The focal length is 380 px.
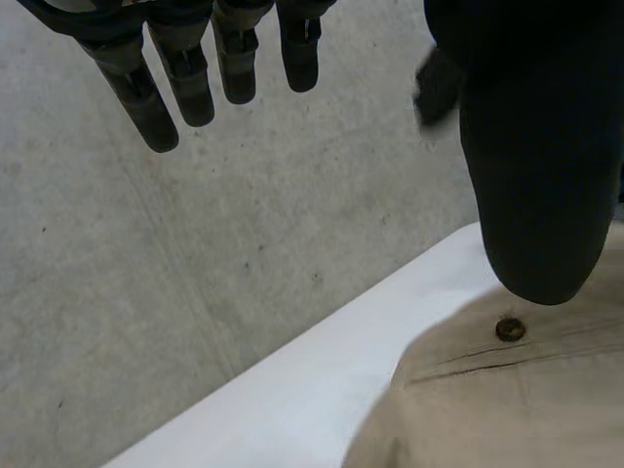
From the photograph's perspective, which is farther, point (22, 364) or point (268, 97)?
point (268, 97)

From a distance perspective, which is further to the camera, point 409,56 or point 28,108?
point 409,56

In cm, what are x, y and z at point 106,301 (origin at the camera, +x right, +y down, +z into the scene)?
(-28.8, 9.0, 53.1)

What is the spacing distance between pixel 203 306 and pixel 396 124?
0.57 m

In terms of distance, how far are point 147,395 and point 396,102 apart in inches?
29.47

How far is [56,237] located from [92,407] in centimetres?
23.3

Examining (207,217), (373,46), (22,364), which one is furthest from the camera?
(373,46)

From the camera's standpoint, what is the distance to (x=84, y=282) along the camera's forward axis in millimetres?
520

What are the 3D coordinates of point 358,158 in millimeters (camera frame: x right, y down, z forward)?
(93, -162, 787)

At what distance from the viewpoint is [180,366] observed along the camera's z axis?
572 millimetres

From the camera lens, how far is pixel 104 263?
535 mm

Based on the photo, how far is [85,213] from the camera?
0.53 m

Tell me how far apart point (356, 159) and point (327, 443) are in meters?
0.56

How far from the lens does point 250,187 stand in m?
0.66

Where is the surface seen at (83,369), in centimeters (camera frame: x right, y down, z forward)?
(-30.8, 17.7, 50.9)

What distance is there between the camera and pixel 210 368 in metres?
0.59

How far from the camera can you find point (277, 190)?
685 mm

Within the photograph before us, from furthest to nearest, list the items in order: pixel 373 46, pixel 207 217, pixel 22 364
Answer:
pixel 373 46, pixel 207 217, pixel 22 364

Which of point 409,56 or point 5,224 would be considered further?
point 409,56

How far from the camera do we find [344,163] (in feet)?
2.52

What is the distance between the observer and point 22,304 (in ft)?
1.58

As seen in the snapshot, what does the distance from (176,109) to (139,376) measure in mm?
409

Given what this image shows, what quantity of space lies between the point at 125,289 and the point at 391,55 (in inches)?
29.01
